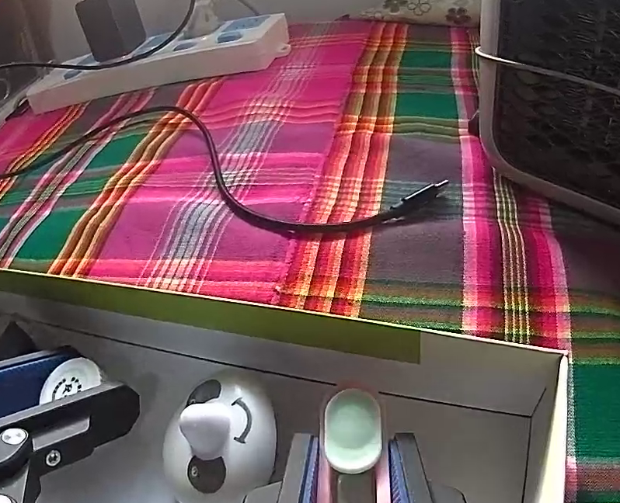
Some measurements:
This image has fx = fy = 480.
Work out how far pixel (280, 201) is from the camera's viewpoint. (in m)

The camera sees pixel (280, 201) at a depth of 0.218 m.

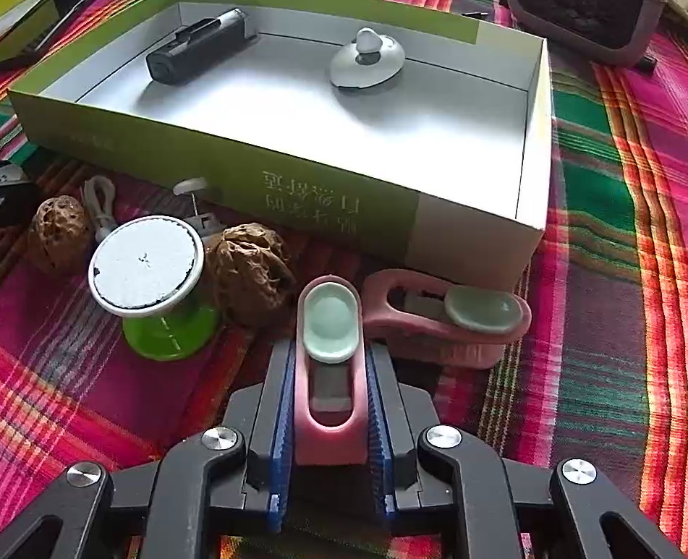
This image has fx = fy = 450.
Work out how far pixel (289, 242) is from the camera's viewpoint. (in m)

The camera sees pixel (289, 242) at a depth of 0.156 m.

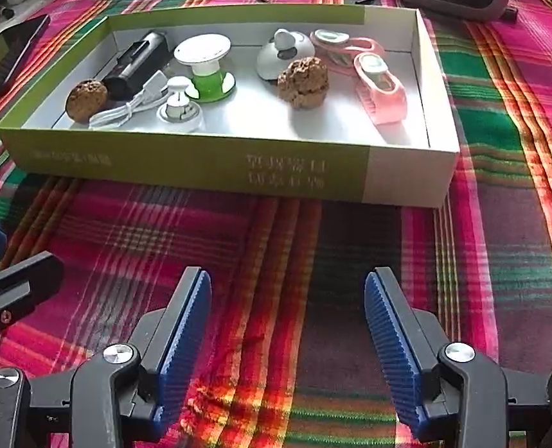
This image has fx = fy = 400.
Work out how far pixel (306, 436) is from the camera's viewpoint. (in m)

The camera sees pixel (306, 436) at a depth of 0.119 m.

